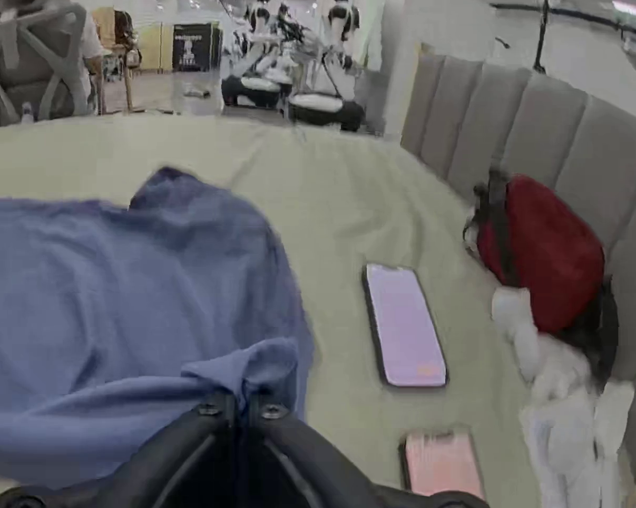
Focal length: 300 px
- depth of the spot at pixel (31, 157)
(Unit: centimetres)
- The depth of the spot at pixel (31, 157) is 45.3 centimetres.
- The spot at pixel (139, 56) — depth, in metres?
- The spot at pixel (139, 56) lies at roughly 1.493 metres from the camera.
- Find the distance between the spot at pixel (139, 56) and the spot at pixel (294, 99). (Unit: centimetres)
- Taking depth into account, the spot at pixel (139, 56) and the spot at pixel (294, 99) are 146.2 centimetres apart.
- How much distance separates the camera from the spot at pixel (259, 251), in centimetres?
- From where the picture was taken, the spot at pixel (259, 251) is about 32.0 centimetres away.
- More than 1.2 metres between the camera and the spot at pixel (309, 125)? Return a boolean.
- true
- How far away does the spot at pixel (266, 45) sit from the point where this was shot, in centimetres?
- Along the camera's viewing axis, the spot at pixel (266, 45) is 292.0 centimetres out.
